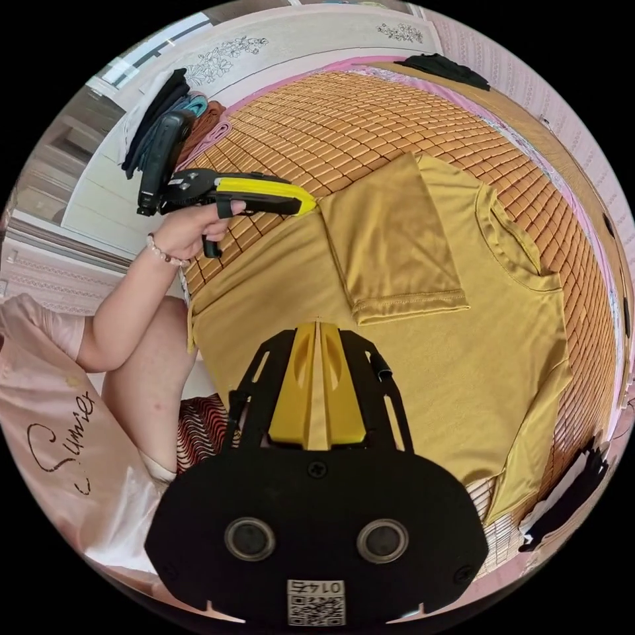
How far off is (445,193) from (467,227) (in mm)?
63

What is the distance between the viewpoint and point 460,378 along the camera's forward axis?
17.7cm

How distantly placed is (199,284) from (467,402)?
0.42 m

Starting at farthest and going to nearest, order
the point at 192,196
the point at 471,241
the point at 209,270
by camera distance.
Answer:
the point at 209,270 > the point at 471,241 > the point at 192,196

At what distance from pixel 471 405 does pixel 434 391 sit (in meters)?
0.06

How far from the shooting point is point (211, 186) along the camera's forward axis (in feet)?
0.45

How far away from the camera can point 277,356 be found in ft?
0.29

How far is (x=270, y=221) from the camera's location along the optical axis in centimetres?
24.8

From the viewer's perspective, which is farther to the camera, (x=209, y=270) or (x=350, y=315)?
(x=209, y=270)

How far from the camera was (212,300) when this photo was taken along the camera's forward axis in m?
0.26

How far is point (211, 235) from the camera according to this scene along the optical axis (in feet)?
0.62

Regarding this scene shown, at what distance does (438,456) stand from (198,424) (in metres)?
0.50

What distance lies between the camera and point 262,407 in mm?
67

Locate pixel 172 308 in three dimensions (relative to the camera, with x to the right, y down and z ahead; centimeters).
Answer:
(-28.1, -3.3, 28.9)

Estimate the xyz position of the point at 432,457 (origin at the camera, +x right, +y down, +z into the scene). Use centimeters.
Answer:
(14.0, 16.4, 17.2)

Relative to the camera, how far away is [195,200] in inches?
5.46

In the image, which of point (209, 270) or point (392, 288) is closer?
point (392, 288)

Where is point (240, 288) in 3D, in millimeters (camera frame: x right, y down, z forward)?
(-112, -53, 246)

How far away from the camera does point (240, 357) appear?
237 mm

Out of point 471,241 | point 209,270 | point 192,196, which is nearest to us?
point 192,196

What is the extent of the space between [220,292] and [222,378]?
12.8cm
